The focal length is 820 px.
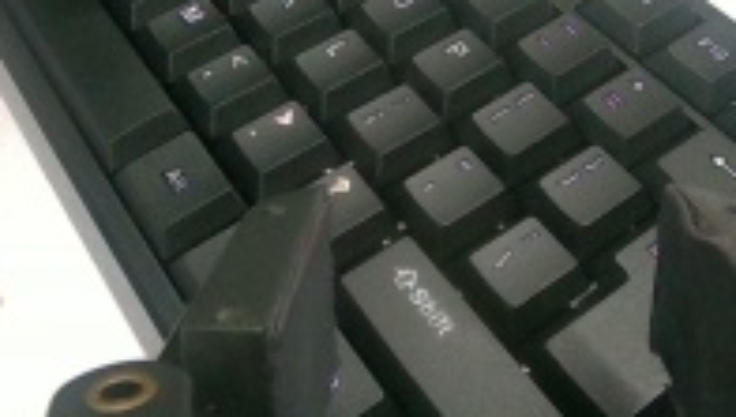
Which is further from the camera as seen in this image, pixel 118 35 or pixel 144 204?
pixel 118 35

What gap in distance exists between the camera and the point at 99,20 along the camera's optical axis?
17.6 cm

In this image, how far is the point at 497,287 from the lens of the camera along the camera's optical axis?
0.13 metres

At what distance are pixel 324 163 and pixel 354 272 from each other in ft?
0.08

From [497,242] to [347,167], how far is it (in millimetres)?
31

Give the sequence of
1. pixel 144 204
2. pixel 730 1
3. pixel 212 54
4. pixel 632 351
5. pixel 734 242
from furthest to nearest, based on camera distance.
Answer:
pixel 730 1 → pixel 212 54 → pixel 144 204 → pixel 632 351 → pixel 734 242

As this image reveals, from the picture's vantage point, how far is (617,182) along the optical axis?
13.8 centimetres

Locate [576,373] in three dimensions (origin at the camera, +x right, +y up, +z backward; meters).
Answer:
(0.031, -0.025, -0.121)

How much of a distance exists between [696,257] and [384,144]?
0.07 meters

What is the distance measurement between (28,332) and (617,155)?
11.3 centimetres

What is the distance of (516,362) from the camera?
0.12m

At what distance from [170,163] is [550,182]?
68 mm

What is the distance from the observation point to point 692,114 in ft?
0.49

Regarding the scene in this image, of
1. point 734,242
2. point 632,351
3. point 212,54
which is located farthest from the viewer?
point 212,54

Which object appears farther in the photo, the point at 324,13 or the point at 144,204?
the point at 324,13

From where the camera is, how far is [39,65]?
175 mm

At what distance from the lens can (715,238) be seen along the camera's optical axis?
82 millimetres

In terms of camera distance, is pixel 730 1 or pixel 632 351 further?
pixel 730 1

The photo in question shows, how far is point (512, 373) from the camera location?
0.402ft

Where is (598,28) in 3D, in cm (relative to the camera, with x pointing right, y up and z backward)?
(4.8, 3.7, -16.6)

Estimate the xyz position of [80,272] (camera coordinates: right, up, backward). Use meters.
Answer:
(-0.055, -0.012, -0.162)

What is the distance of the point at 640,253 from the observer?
0.13 meters
